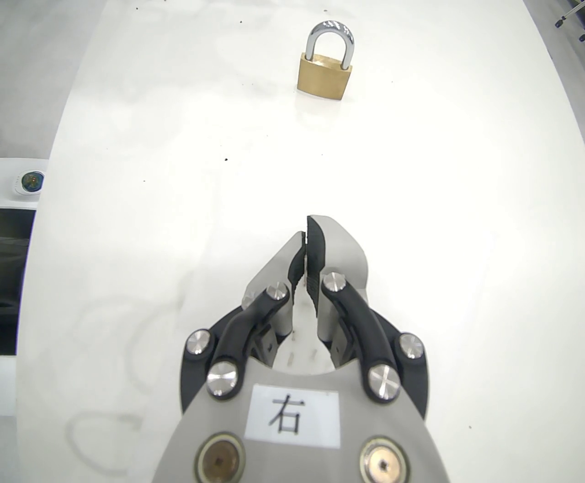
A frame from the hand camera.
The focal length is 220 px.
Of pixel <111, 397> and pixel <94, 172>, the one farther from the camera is pixel <94, 172>.
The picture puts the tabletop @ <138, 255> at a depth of one hundred fifty-nine millimetres.
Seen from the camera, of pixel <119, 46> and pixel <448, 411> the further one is pixel <119, 46>.
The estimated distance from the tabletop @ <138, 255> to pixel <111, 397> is ninety-nine millimetres.
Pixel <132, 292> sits one hundred fifty-three millimetres from the camera.
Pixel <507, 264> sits one hundred ninety-three millimetres from the camera.
